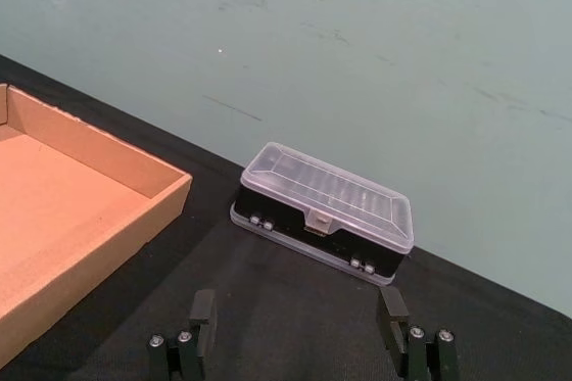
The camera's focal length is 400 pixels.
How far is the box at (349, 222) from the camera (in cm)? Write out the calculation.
Physical span ≈ 15.4 cm
Edges: (241, 178), (411, 248)
Span in pixels = √((411 - 241)² + (248 - 178)²) = 184 px
Depth = focal length · physical span / span in pixels = 400 · 15.4 / 184 = 33.5 cm
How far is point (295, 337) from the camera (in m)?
0.28
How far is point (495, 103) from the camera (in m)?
0.57
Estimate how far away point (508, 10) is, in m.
0.53
